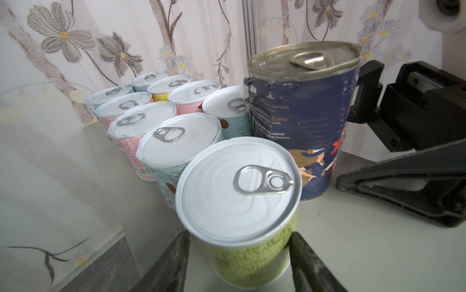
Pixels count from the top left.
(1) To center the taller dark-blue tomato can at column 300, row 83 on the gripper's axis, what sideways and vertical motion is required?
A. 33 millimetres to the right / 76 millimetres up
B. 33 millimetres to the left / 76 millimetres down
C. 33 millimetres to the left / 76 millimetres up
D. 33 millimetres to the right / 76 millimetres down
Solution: A. 33 millimetres to the right / 76 millimetres up
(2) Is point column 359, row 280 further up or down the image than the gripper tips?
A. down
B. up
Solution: A. down
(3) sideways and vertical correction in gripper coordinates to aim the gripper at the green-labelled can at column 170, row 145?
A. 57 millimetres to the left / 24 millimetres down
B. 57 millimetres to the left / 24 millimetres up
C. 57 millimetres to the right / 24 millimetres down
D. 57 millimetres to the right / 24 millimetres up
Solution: B. 57 millimetres to the left / 24 millimetres up
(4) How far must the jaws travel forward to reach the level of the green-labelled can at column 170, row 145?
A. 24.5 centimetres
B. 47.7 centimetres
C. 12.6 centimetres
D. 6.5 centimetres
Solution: D. 6.5 centimetres
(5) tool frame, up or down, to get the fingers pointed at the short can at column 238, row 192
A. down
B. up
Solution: B. up
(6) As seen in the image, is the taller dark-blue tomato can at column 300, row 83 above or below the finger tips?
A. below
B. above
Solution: B. above
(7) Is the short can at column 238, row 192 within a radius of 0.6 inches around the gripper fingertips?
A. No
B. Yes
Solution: A. No
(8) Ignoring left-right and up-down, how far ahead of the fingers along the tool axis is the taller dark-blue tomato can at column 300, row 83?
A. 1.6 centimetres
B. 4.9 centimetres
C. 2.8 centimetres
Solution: C. 2.8 centimetres
